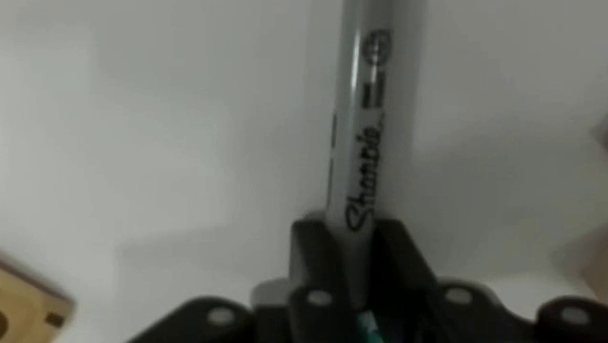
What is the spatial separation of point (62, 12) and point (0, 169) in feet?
0.139

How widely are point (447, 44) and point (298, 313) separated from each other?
0.244ft

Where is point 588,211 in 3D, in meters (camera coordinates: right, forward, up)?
(0.068, 0.180, -0.010)

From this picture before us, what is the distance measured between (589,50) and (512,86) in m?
0.018

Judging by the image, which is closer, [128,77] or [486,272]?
[128,77]

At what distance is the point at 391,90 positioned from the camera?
165mm

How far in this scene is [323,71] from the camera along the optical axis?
164mm

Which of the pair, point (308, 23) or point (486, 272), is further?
point (486, 272)

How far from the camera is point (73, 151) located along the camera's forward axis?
166 millimetres

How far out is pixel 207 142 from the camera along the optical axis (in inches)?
6.59

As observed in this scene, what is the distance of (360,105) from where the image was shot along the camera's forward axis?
0.159 meters

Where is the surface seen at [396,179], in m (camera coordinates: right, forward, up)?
(0.022, 0.173, -0.002)

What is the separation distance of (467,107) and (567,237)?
4.3 centimetres

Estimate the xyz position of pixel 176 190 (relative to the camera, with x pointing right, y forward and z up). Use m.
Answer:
(-0.032, 0.171, -0.005)

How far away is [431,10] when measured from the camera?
16.0 cm

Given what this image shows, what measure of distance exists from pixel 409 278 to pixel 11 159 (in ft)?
0.324

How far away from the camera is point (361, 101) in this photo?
0.158m

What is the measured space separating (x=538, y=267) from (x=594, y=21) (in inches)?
2.39

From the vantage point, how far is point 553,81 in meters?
0.168

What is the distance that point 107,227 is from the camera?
173mm
